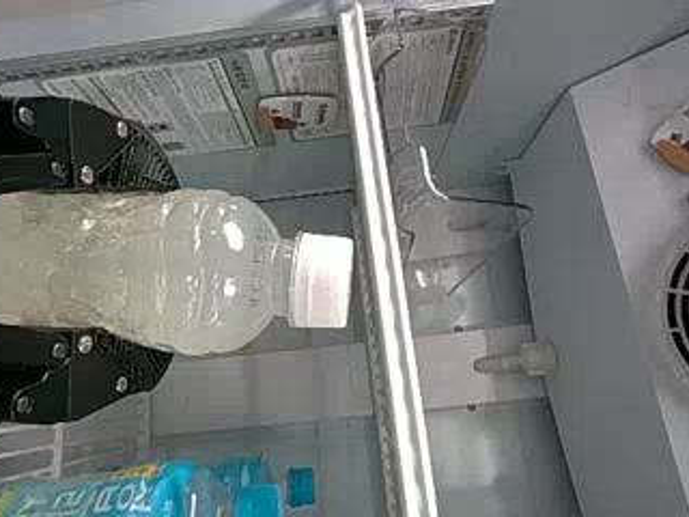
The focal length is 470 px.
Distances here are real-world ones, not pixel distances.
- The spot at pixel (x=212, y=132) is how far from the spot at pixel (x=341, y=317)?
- The 3D distance between the spot at pixel (x=341, y=317) and the spot at pixel (x=212, y=132) comes to 34.2 cm.
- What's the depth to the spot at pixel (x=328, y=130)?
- The camera is separated from the spot at pixel (x=328, y=130) by 45.1 cm.
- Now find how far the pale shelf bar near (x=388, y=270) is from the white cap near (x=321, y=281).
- The vector from the white cap near (x=321, y=281) to the pale shelf bar near (x=388, y=270) has a length of 9.8 cm.
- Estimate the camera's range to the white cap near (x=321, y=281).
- Relative to the camera, the white cap near (x=321, y=281) sits at a depth of 14.3 cm.
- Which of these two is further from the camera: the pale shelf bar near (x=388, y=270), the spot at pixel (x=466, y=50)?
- Checking the pale shelf bar near (x=388, y=270) against the spot at pixel (x=466, y=50), the farther from the camera turns out to be the spot at pixel (x=466, y=50).
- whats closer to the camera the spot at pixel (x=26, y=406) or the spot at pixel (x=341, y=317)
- Measured from the camera, the closer of the spot at pixel (x=26, y=406) and the spot at pixel (x=341, y=317) is the spot at pixel (x=26, y=406).
